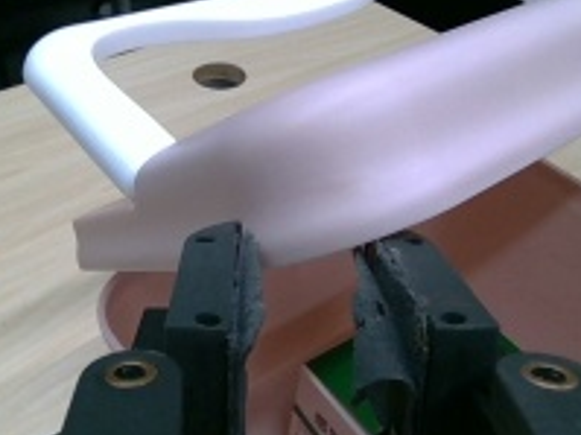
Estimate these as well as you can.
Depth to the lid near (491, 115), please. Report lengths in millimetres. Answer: Roughly 114 mm.
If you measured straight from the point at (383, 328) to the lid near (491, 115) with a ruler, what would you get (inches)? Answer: Roughly 1.9 in.
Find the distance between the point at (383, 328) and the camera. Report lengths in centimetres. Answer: Roughly 8.9 cm.
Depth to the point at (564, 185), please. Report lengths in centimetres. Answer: Roughly 30.3 cm.
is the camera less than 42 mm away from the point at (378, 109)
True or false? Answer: False.
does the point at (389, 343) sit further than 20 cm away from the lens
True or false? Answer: False.
